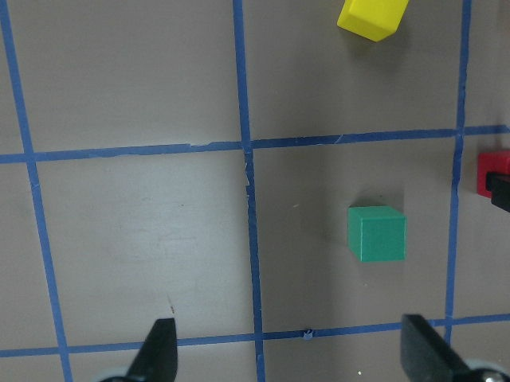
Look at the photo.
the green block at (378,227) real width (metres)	0.063
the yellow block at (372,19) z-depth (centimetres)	34.7
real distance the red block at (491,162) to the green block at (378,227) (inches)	6.0
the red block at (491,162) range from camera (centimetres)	41.0
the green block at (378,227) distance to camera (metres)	0.386
